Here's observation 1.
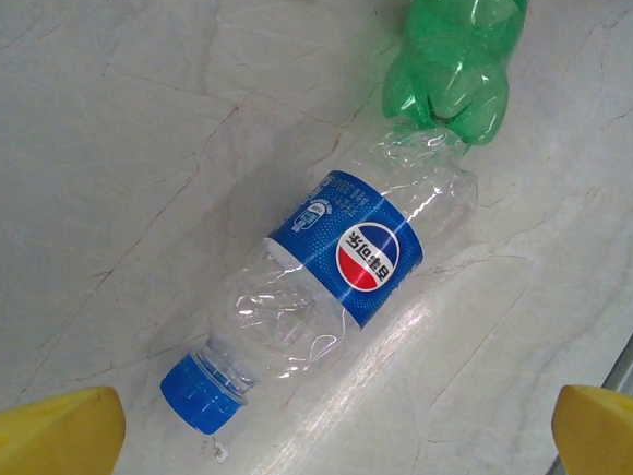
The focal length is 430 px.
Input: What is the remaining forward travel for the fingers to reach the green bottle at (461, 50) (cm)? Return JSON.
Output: {"result_cm": 14.8}
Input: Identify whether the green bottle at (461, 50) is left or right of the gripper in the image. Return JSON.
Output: {"result": "right"}
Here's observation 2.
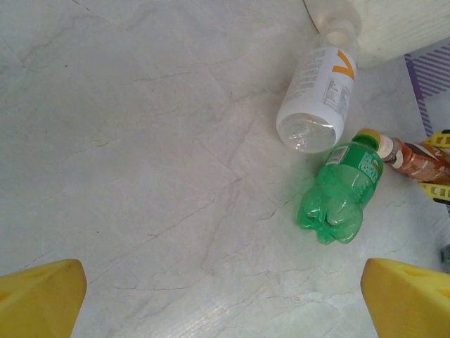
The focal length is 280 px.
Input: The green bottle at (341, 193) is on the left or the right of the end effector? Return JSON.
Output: {"result": "right"}
